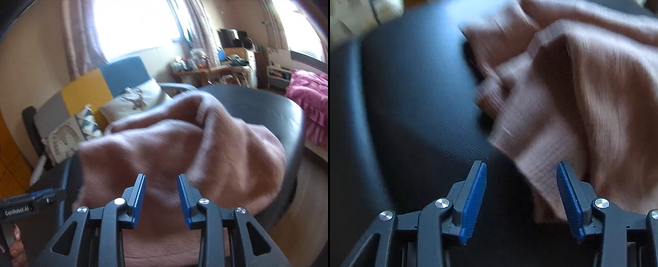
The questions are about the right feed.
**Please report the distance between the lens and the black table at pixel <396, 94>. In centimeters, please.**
22.7

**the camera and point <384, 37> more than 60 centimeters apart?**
no

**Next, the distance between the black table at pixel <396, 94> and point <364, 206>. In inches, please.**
5.5

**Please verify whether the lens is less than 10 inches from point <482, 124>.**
yes

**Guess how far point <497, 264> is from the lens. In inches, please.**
6.0

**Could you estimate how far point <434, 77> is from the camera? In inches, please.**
9.4

